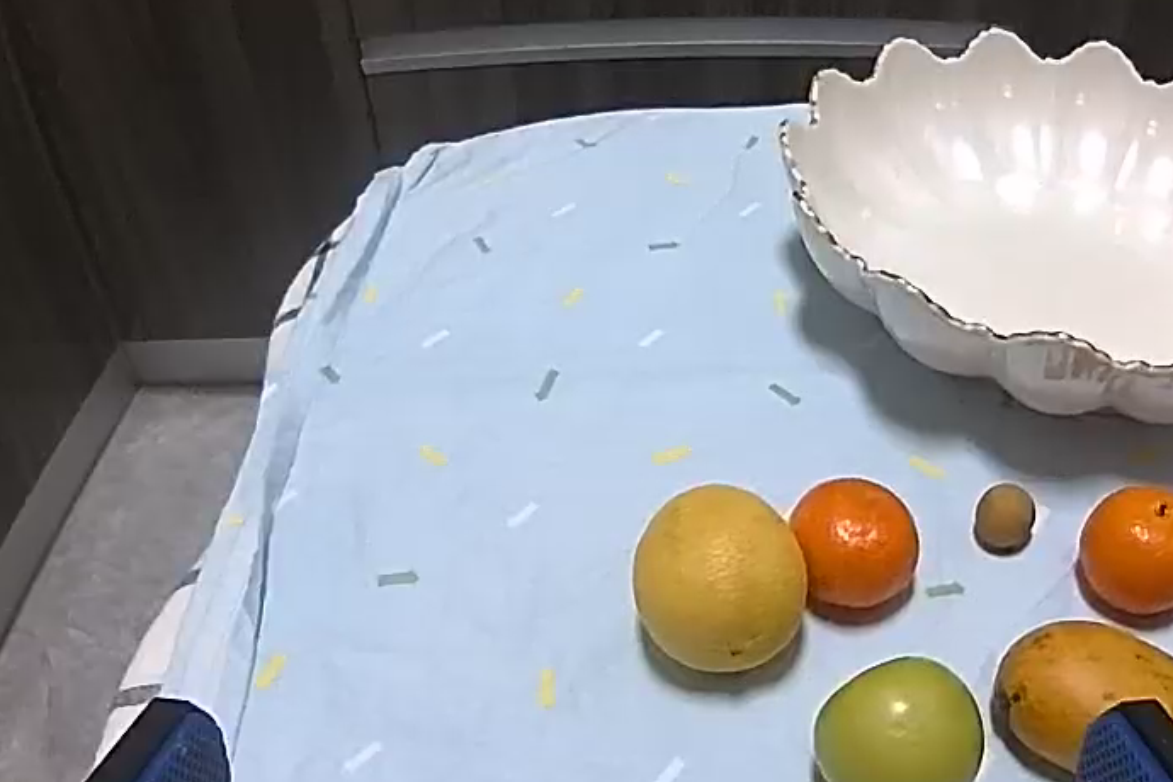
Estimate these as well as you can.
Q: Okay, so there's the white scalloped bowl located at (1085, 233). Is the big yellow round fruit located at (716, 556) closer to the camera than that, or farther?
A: closer
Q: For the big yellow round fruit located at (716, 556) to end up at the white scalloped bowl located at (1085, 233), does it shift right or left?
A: right
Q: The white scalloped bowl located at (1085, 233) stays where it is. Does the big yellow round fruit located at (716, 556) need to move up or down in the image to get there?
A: up
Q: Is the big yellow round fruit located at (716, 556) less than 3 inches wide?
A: Yes
